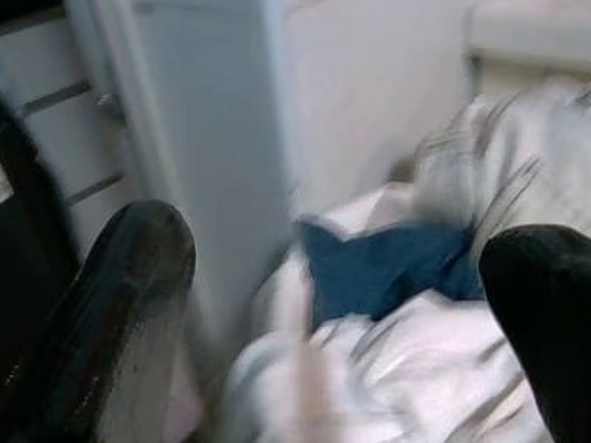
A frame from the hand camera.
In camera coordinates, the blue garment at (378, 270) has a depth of 31.9 cm.
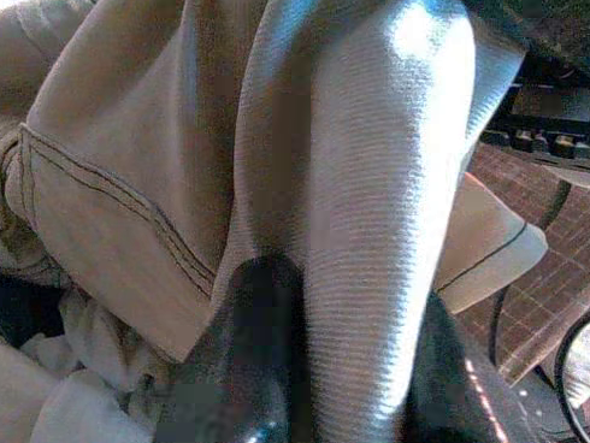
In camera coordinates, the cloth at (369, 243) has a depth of 6.5 cm.
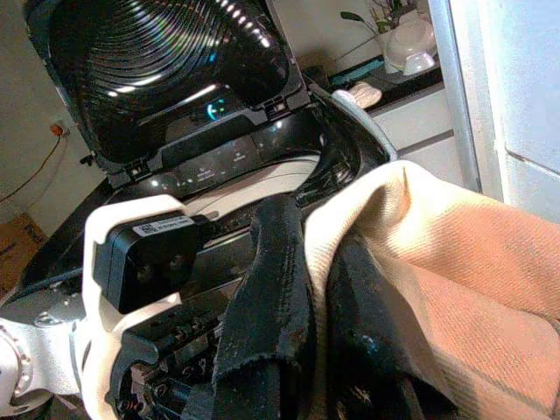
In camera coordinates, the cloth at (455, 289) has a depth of 9.6 cm.
